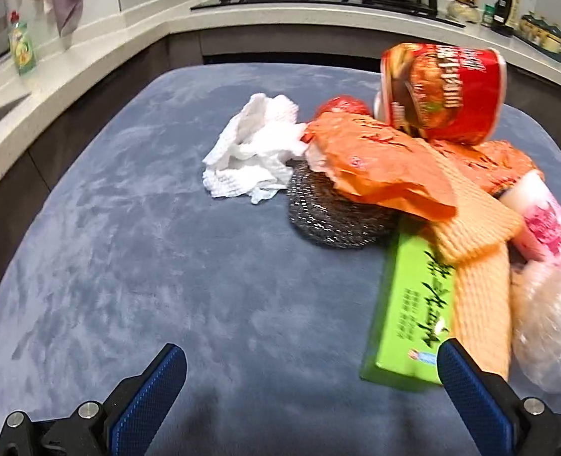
The blue-grey table seen at (148, 249) is how far from the spot at (334, 408) (centimeters)? Digits only.
17.1
i need the depth for the blue-grey table seen at (148, 249)
Answer in centimeters. Digits only.
22.0
Which sits closer to the camera, the spot at (153, 224) or the spot at (425, 220), in this frame?
spot at (425, 220)
Tell me the distance between the camera and the spot at (78, 207). Answer in centimeters. Digits only.
25.7
